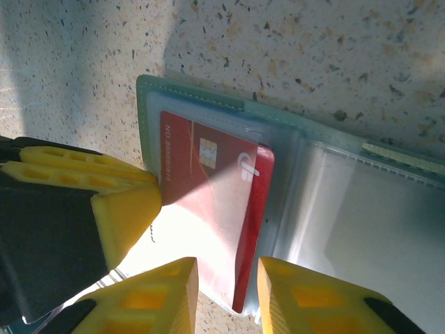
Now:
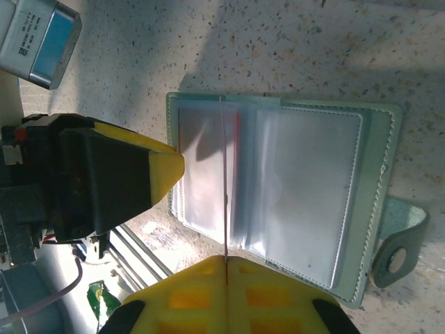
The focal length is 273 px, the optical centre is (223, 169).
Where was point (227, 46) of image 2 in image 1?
[188, 19]
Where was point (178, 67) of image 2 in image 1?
[124, 55]
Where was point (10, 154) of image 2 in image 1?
moved
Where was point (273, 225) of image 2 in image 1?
hidden
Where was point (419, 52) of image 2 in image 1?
out of view
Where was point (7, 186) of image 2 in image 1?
moved
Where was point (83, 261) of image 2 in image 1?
hidden
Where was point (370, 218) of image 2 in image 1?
out of view
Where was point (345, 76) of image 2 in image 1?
[404, 63]
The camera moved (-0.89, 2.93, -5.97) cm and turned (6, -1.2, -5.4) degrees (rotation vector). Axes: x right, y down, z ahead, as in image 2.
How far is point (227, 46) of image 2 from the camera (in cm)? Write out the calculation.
In image 1: (188, 19)
Lens distortion: small
With the camera's turn undone = (188, 19) rotated by (-6, 1.2, 5.4) degrees = (208, 52)
Disparity in x = 208 - 227 = -19 px
Pixels from centre = 208 - 223 = -15 px
Depth = (focal length × move right - pixels from centre × move ahead) / disparity = (273 × (-0.89) - (-15) × (-5.97)) / (-19) = (-242.97 - 89.55) / (-19) = -332.52 / (-19) = 17.5 cm
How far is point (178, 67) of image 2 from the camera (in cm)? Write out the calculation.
In image 1: (124, 55)
Lens distortion: small
With the camera's turn undone = (124, 55) rotated by (-6, 1.2, 5.4) degrees = (143, 80)
Disparity in x = 143 - 178 = -35 px
Pixels from centre = 143 - 223 = -80 px
Depth = (focal length × move right - pixels from centre × move ahead) / disparity = (273 × (-0.89) - (-80) × (-5.97)) / (-35) = (-242.97 - 477.6) / (-35) = -720.57 / (-35) = 20.6 cm
